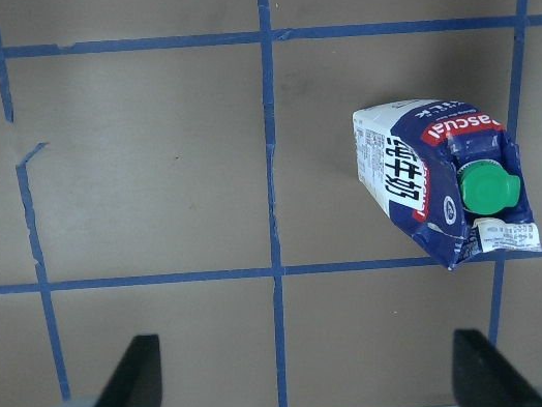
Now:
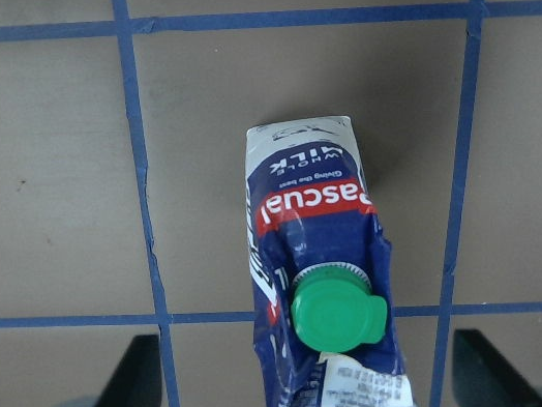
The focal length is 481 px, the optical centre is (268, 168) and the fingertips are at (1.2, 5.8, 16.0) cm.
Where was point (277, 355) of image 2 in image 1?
[443, 228]
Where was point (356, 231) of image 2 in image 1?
[494, 140]
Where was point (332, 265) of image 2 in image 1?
[482, 161]
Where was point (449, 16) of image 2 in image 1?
[501, 25]
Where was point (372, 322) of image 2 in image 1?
[512, 192]
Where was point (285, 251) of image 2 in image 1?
[452, 154]
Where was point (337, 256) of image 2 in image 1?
[485, 155]
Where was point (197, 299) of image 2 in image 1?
[306, 253]
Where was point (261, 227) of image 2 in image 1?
[433, 141]
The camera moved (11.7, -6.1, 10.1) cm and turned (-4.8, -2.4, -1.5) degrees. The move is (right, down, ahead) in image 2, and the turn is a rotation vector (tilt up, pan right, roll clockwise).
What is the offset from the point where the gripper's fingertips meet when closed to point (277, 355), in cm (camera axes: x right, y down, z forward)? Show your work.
In image 1: (443, 228)
Lens distortion: small
Corrected for the turn = (443, 228) rotated by (4.8, 2.4, 1.5) degrees = (464, 193)
Shift in x = 464 - 277 = 187 px
Pixels from centre = 464 - 268 = 196 px
Depth = (focal length * move right - pixels from centre * move ahead) / shift = (481 * 11.7 - 196 * 10.1) / 187 = (5627.7 - 1979.6) / 187 = 3648.1 / 187 = 19.5 cm
Right of the camera = (x - centre x) * depth / focal length = (277 - 268) * 19.5 / 481 = 0.4 cm
Down from the camera = (y - centre y) * depth / focal length = (355 - 168) * 19.5 / 481 = 7.6 cm
From the fingertips = (right, down, depth) - fingertips = (0.4, 7.6, 19.5) - (1.2, 5.8, 16.0) = (-0.8, 1.8, 3.5) cm
Would the fingertips close on that exact spot? no
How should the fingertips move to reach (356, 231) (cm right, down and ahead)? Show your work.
In image 1: (494, 140)
Lens distortion: small
Corrected for the turn = (494, 140) rotated by (4.8, 2.4, 1.5) degrees = (522, 105)
Shift in x = 522 - 356 = 166 px
Pixels from centre = 522 - 268 = 254 px
Depth = (focal length * move right - pixels from centre * move ahead) / shift = (481 * 11.7 - 254 * 10.1) / 166 = (5627.7 - 2565.4) / 166 = 3062.3 / 166 = 18.4 cm
Right of the camera = (x - centre x) * depth / focal length = (356 - 268) * 18.4 / 481 = 3.4 cm
Down from the camera = (y - centre y) * depth / focal length = (231 - 168) * 18.4 / 481 = 2.4 cm
From the fingertips = (right, down, depth) - fingertips = (3.4, 2.4, 18.4) - (1.2, 5.8, 16.0) = (2.2, -3.4, 2.4) cm
Would the fingertips close on that exact spot? no
